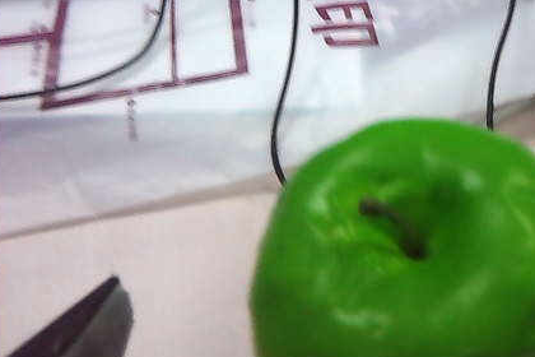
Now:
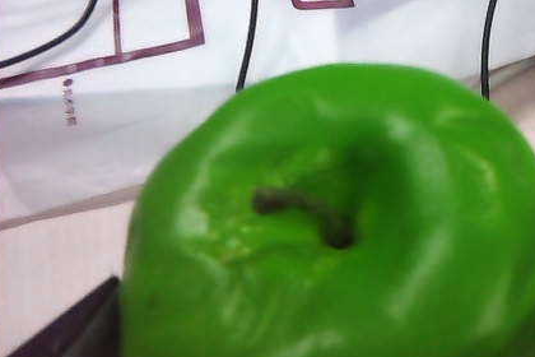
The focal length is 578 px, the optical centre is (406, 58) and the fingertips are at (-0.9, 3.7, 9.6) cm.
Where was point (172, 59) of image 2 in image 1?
[220, 85]
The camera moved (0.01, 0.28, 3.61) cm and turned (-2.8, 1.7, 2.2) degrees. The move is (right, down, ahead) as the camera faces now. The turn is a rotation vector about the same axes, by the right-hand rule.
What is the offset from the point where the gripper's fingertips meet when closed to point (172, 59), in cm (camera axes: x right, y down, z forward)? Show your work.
Same point in image 1: (220, 85)
Lens distortion: small
Corrected for the turn = (220, 85) rotated by (2.8, -1.7, -2.2) degrees = (202, 64)
Shift in x = 202 − 172 = 30 px
Pixels from centre = 202 − 406 = -204 px
Depth = (focal length × move right − pixels from centre × move ahead) / shift = (578 × 0.01 − (-204) × 3.61) / 30 = (5.78 − (-736.44)) / 30 = 742.22 / 30 = 24.7 cm
Right of the camera = (x − centre x) × depth / focal length = (172 − 406) × 24.7 / 578 = -10.0 cm
Down from the camera = (y − centre y) × depth / focal length = (59 − 58) × 24.7 / 578 = 0.0 cm
From the fingertips = (right, down, depth) − fingertips = (-10.0, 0.0, 24.7) − (-0.9, 3.7, 9.6) = (-9.1, -3.7, 15.1) cm
Between the fingers? no
